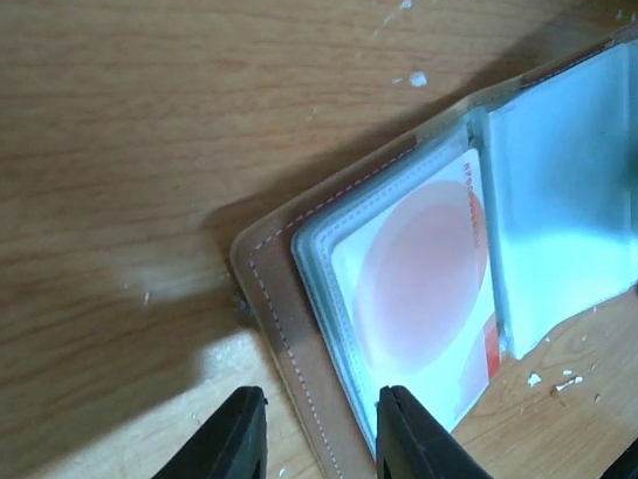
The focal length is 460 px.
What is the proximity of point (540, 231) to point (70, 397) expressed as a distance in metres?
0.137

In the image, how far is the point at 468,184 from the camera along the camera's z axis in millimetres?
123

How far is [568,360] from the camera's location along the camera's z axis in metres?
0.227

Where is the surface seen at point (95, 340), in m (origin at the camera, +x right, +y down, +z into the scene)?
(-0.043, 0.019, 0.086)

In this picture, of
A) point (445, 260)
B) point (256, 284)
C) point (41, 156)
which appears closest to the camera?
point (41, 156)

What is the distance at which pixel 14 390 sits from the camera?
3.13 inches

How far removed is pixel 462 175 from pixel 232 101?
6.3 cm

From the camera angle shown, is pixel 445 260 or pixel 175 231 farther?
pixel 445 260

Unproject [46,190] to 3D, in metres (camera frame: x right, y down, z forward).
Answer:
(-0.046, -0.008, 0.075)

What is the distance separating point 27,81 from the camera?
71 mm

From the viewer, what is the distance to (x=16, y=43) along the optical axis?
6.9 cm

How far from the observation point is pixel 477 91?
0.135 metres

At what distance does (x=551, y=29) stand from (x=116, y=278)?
0.153 metres

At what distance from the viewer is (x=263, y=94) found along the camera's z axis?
0.313 feet

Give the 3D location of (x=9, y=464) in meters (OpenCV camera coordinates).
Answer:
(-0.057, 0.041, 0.082)

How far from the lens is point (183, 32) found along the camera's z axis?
0.272 feet

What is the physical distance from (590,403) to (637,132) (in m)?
0.179

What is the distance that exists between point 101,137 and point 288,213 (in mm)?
39

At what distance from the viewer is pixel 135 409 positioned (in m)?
0.094

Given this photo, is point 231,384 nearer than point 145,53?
No

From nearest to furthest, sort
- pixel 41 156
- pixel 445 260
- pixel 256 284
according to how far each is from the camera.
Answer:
pixel 41 156
pixel 256 284
pixel 445 260

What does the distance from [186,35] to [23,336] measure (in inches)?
2.40
